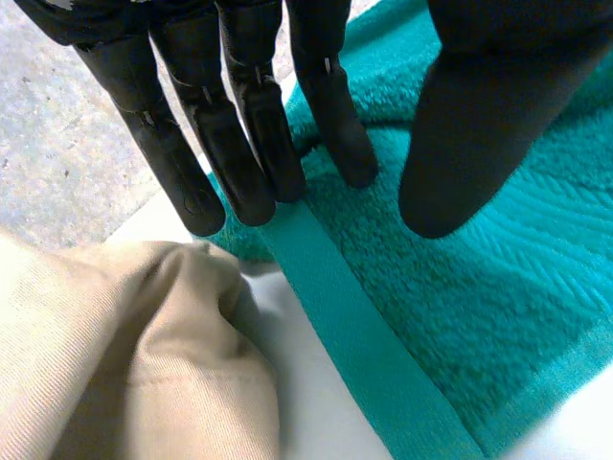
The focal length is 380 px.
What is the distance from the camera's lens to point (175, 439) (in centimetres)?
11.1

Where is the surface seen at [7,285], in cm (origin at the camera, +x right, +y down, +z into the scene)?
(-9.0, 1.6, 11.2)

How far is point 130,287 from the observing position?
122 millimetres

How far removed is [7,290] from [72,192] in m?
0.472

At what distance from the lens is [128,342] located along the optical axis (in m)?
0.122

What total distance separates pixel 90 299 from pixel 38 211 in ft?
1.588

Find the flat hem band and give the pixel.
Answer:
[354, 326]

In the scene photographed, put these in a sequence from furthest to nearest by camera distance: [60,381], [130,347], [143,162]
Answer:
[143,162] > [130,347] > [60,381]

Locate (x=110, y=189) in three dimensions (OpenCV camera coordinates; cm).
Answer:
(-28.5, -6.4, 54.1)

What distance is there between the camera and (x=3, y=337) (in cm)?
10.2

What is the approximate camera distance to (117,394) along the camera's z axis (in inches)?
4.68

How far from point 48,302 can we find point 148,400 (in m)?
0.042

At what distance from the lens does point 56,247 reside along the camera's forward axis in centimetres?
51.0

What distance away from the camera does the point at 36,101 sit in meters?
0.481

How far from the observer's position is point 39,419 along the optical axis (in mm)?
93

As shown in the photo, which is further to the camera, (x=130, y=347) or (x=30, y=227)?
(x=30, y=227)

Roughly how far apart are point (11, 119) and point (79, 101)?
0.082 m

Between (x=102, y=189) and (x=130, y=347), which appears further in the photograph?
(x=102, y=189)
